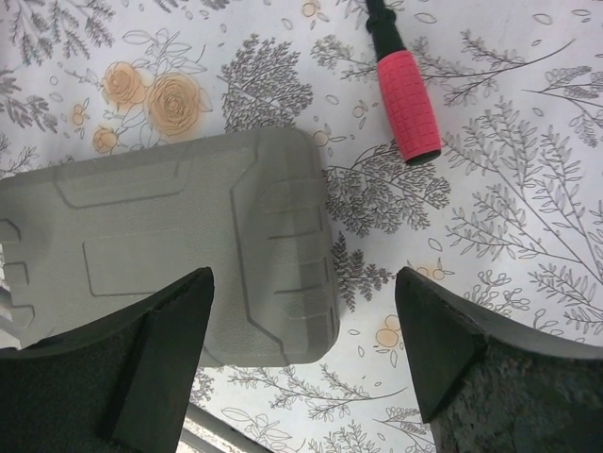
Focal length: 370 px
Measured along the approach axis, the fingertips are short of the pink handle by 81 mm.
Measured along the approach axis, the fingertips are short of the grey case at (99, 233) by 45 mm.
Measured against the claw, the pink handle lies right.
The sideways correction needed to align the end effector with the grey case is 111 mm to the left.
